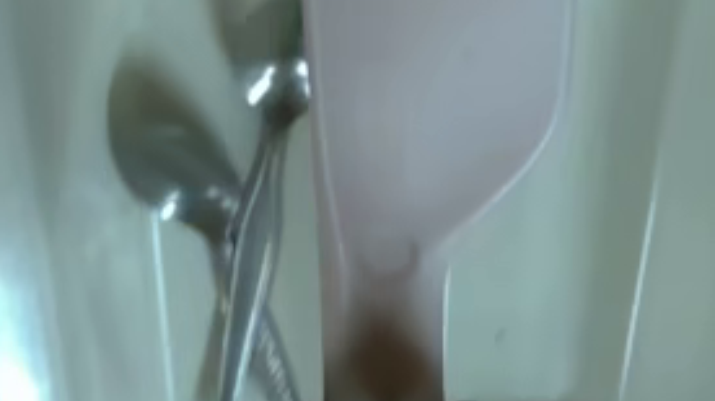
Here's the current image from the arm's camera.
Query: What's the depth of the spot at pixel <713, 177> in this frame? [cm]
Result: 18.8 cm.
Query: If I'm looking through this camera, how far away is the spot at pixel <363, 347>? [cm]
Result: 9.3 cm.
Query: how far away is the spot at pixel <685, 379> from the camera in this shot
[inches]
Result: 8.5 in.
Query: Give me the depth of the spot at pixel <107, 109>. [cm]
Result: 21.0 cm.
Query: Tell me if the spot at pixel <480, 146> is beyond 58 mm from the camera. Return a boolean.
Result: True
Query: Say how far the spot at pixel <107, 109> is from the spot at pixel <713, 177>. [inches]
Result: 5.7 in.
